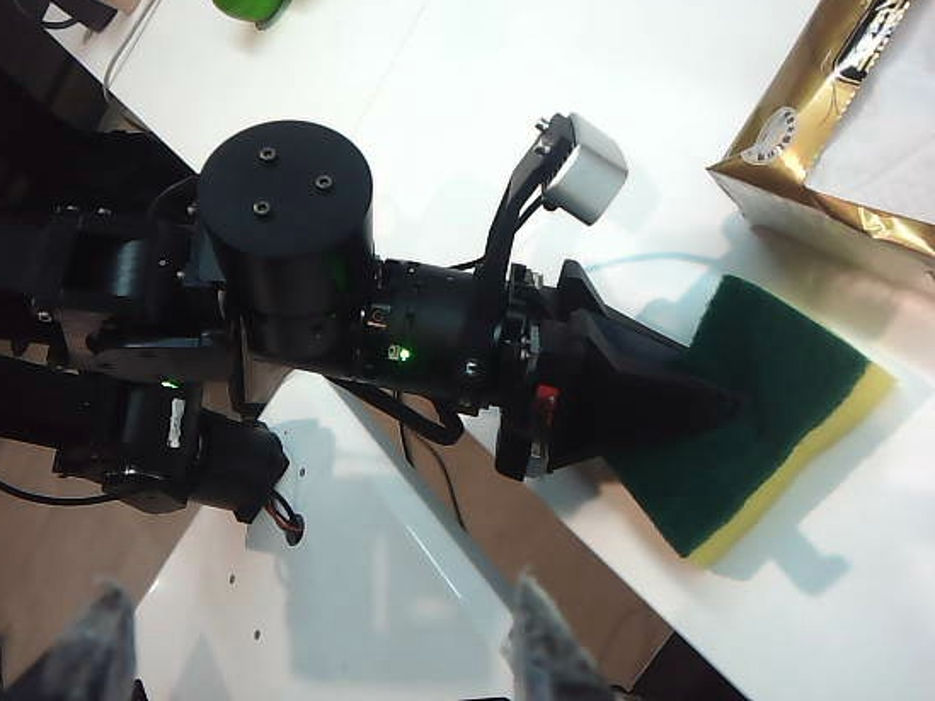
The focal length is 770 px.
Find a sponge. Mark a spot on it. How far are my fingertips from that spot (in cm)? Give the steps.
Where the fingertips would meet: at (327, 591), depth: about 9.6 cm
Sponge: at (705, 484), depth: about 30.5 cm
Ahead = object depth - fingertip depth = 30.5 - 9.6 = 20.9 cm
Right of the fingertips: about 12.9 cm
Down from the fingertips: about 3.9 cm
Total distance = sqrt(ahead^2 + right^2 + down^2) = sqrt(20.9^2 + 12.9^2 + 3.9^2) = 24.9 cm
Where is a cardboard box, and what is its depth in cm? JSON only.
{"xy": [801, 126], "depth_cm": 28.4}
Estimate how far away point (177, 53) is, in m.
1.013
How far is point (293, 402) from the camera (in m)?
0.570
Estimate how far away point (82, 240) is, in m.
0.312
